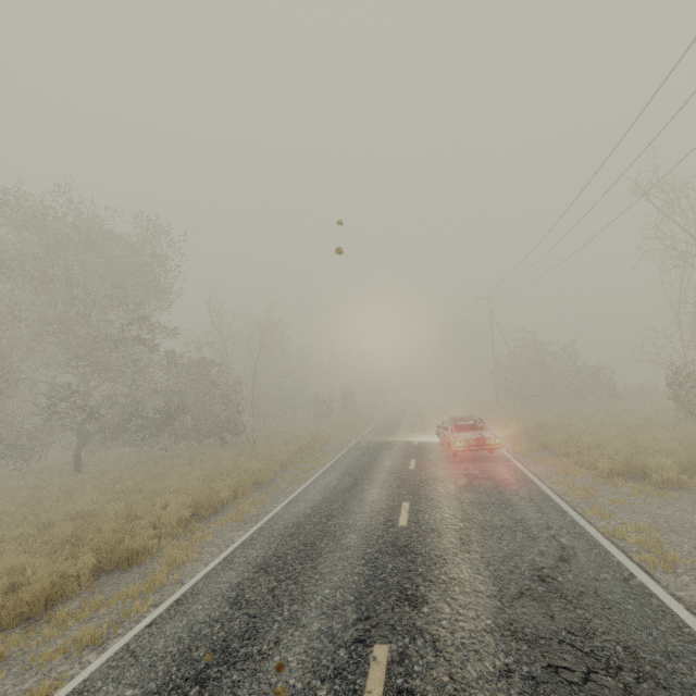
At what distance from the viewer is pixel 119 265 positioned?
1919 centimetres

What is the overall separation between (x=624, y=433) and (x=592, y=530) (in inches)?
414

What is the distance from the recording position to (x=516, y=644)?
3945 millimetres

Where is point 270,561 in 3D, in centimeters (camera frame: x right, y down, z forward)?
(-147, 403, 657)

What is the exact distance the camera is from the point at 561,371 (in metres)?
30.0

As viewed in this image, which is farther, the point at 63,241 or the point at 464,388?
the point at 464,388

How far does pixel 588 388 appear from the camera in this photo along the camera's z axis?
2962 cm

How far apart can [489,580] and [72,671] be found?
19.0 ft

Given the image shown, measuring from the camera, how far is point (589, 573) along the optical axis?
17.3ft

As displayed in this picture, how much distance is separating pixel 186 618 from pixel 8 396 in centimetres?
1802

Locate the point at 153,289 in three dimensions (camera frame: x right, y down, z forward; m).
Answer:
(-11.48, -3.44, 20.58)

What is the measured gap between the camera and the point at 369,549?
21.5ft

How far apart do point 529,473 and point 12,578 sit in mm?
12997

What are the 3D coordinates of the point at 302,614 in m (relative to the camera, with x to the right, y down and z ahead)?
(-0.63, 3.70, 4.82)

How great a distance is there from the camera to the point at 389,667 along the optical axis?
377 centimetres

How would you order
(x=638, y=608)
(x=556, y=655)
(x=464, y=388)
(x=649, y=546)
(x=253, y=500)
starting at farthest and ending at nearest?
(x=464, y=388)
(x=253, y=500)
(x=649, y=546)
(x=638, y=608)
(x=556, y=655)

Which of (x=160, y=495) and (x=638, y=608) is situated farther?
(x=160, y=495)

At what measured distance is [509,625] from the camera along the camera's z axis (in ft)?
13.9

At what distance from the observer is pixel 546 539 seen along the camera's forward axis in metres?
6.40

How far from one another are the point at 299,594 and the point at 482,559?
3040 mm

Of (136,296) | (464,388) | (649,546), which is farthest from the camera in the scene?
(464,388)

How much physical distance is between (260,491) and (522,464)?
925cm

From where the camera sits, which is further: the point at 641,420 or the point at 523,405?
the point at 523,405
